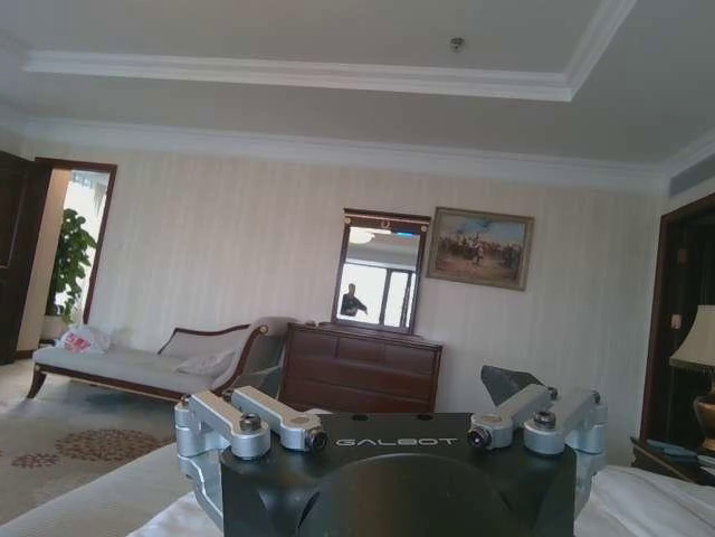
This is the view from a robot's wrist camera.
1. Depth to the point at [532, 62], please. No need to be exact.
~255 cm.
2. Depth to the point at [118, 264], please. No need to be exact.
~411 cm.
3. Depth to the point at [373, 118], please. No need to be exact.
~329 cm.
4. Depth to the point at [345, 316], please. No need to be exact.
~371 cm.
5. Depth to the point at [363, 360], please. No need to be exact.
~321 cm.
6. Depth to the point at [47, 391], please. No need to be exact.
~357 cm.
